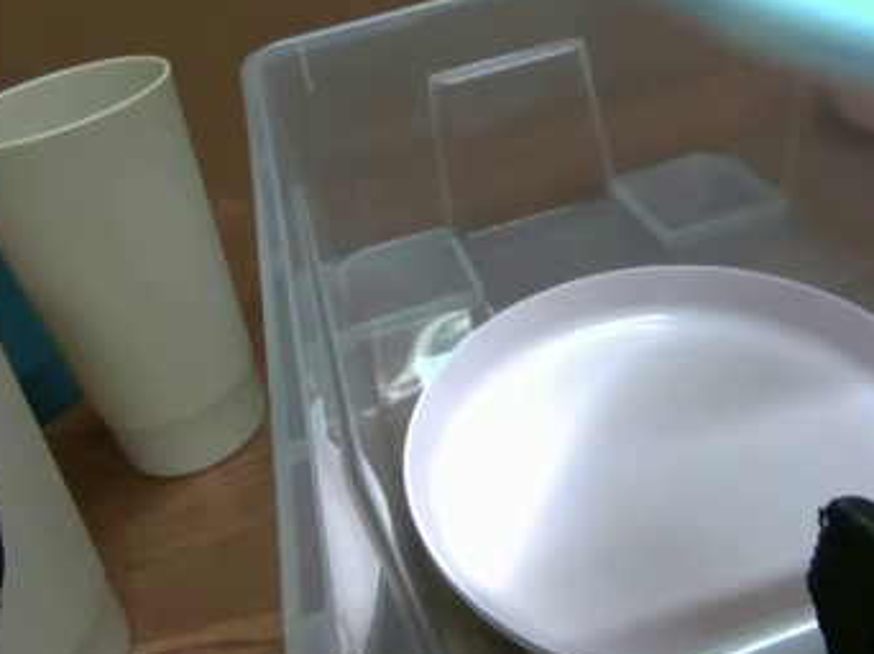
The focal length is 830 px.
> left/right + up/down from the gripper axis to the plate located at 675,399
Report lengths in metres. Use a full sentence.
To center the plate located at 675,399 on the tool axis, the gripper moves 0.101 m to the right and 0.127 m down.
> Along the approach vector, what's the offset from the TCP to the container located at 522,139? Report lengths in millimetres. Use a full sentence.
Projected onto the approach axis, the distance from the fingertips to the container located at 522,139 comes to 363 mm.
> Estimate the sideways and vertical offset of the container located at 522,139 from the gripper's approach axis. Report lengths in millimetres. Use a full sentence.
In gripper coordinates, pointing the fingers straight at the container located at 522,139 calls for a shift of 59 mm to the right and 83 mm down.
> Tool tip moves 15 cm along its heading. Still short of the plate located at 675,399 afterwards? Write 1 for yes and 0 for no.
1
